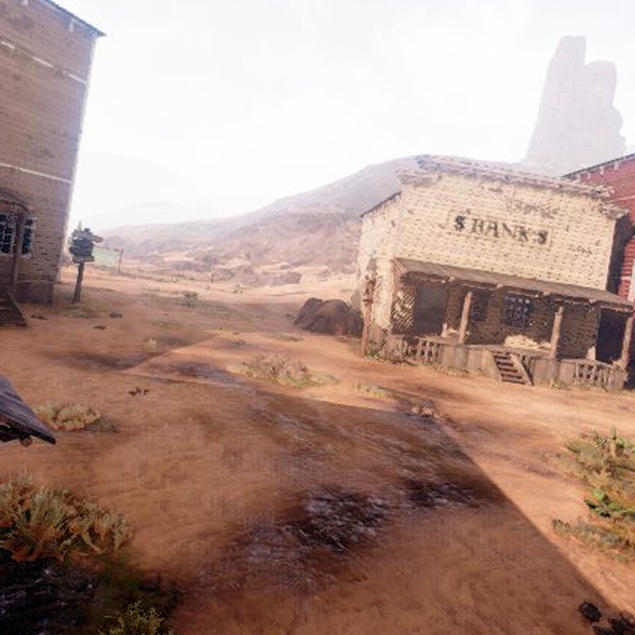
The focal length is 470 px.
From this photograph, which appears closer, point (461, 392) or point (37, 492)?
point (37, 492)

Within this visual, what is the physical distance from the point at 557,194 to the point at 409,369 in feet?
37.0

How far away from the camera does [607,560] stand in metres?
6.45

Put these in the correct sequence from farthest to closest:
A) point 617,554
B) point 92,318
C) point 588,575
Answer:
point 92,318
point 617,554
point 588,575

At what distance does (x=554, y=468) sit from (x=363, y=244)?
70.3 ft

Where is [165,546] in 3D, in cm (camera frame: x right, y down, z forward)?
(-162, 240, 530)

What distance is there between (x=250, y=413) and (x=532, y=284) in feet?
49.6

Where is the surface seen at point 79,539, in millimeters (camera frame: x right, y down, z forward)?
(-2475, 2269, 5154)

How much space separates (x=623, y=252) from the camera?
2305 centimetres

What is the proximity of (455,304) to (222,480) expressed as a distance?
16806mm

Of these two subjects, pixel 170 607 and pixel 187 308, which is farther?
pixel 187 308

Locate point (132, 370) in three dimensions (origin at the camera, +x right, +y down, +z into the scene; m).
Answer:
(-4.46, 1.22, 11.55)

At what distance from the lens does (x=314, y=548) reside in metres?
5.72

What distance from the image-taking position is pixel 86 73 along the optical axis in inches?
705

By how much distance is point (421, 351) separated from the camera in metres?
19.8

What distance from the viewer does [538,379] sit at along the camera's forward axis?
20218 mm

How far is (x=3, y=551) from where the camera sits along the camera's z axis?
15.7 ft

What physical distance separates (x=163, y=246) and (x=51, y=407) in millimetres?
61326

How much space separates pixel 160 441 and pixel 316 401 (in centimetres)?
451

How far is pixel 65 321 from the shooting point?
16260 mm

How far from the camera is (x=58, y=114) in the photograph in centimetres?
1731

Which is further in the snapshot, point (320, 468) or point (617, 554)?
point (320, 468)

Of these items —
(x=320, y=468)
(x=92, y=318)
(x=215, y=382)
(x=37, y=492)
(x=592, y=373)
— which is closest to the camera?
(x=37, y=492)
